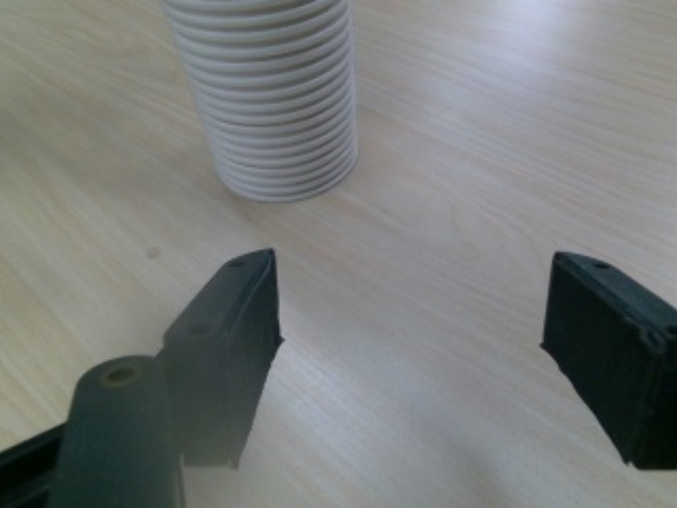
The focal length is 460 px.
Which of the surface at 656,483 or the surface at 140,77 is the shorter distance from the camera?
The surface at 656,483
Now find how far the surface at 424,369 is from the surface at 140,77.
About 264mm
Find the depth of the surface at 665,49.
About 282mm
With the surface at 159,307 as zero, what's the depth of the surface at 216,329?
About -112mm
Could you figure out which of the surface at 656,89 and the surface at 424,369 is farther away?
The surface at 656,89
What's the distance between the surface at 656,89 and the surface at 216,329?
About 294mm
